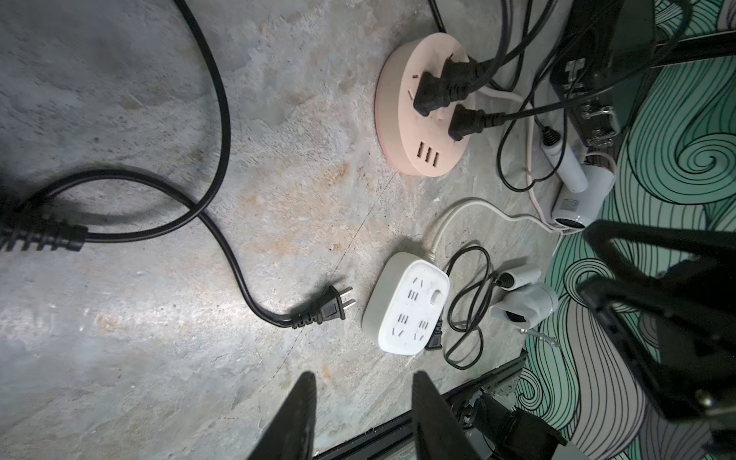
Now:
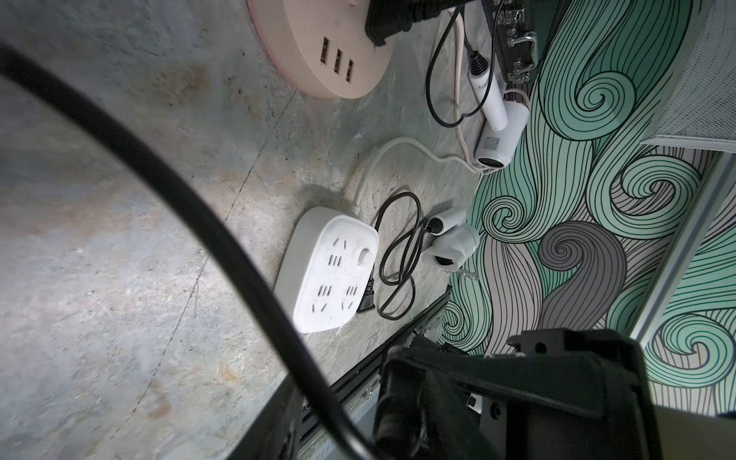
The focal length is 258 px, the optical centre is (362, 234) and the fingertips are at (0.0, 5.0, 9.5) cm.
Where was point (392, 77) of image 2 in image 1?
[467, 155]
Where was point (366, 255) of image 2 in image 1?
[438, 295]
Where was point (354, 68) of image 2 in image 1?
[439, 157]
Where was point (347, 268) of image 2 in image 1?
[421, 303]
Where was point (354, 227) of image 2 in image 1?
[429, 270]
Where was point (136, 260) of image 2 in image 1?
[296, 274]
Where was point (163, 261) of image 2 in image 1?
[308, 277]
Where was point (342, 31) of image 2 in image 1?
[432, 136]
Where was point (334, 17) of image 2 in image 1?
[429, 129]
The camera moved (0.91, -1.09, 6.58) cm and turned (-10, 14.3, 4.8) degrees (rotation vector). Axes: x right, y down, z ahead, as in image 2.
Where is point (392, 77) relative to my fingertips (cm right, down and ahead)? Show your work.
Same point in image 1: (467, 155)
Lens distortion: small, but non-square pixels can throw off triangulation
Estimated depth ≈ 25.5 cm
Right of the camera ≈ 3.0 cm
Down from the camera ≈ -14.6 cm
Offset = (right, down, depth) - fingertips = (3.0, -14.6, 25.5) - (0.0, 5.0, 9.5) = (3.0, -19.6, 16.0) cm
If I closed now, would that point be between the fingertips? no
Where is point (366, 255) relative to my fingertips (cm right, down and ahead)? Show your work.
Same point in image 1: (438, 295)
Lens distortion: small, but non-square pixels can throw off triangulation
Estimated depth ≈ 24.3 cm
Right of the camera ≈ 0.3 cm
Down from the camera ≈ 1.8 cm
Offset = (right, down, depth) - fingertips = (0.3, 1.8, 24.3) - (0.0, 5.0, 9.5) = (0.3, -3.2, 14.8) cm
If I closed now, would that point be between the fingertips? no
